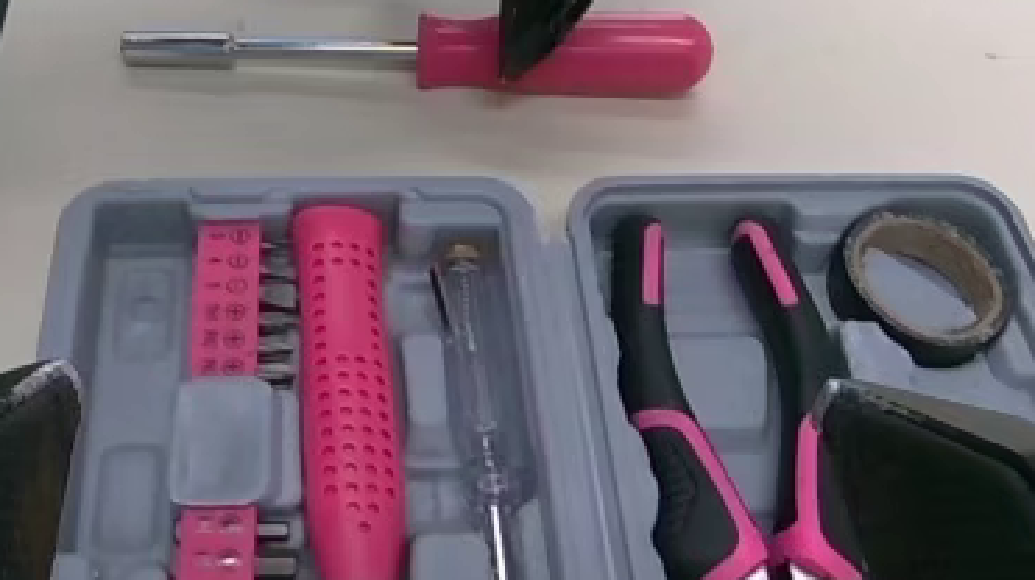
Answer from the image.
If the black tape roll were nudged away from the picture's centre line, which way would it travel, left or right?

right

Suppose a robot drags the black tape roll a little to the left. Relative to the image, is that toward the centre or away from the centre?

toward the centre

